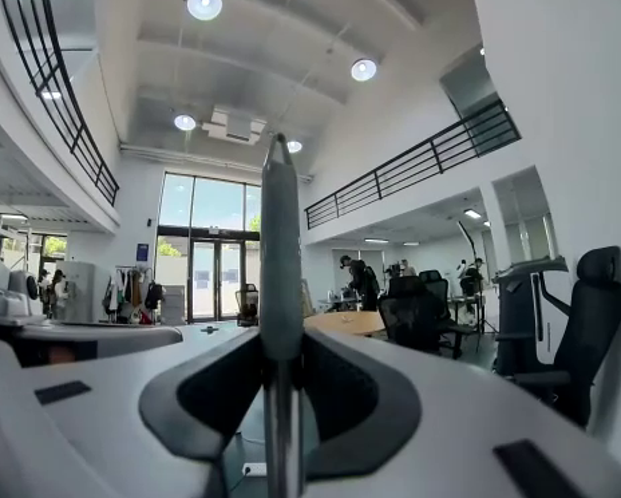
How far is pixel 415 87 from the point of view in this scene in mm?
3786

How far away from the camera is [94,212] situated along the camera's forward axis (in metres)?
2.825

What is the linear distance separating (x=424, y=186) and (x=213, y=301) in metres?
6.273

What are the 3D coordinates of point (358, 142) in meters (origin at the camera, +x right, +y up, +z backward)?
(1.474, 3.097, -5.485)

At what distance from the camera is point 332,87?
16.073 feet

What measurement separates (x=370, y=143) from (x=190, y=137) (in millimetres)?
5563

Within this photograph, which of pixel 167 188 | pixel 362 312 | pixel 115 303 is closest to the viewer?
pixel 362 312

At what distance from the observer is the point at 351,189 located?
580.3 cm

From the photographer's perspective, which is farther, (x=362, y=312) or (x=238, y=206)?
(x=238, y=206)

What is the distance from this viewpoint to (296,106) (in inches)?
210.24

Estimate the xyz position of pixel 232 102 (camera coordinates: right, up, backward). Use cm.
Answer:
(-216.7, 424.6, -466.5)

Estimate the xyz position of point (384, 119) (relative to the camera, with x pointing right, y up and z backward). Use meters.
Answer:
(2.061, 3.341, -4.656)

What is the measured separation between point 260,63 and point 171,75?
2.313 meters

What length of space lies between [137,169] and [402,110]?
7.585m

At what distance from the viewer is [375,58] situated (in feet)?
13.333

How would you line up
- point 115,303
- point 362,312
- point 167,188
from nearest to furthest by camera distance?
point 362,312 → point 115,303 → point 167,188

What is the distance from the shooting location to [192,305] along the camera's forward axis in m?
5.219

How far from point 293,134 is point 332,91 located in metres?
2.088

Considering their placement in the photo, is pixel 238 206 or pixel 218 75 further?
pixel 238 206

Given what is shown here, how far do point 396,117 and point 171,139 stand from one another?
6562 millimetres

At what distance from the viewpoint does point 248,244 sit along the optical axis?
642.3cm

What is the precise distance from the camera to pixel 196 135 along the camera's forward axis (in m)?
5.291
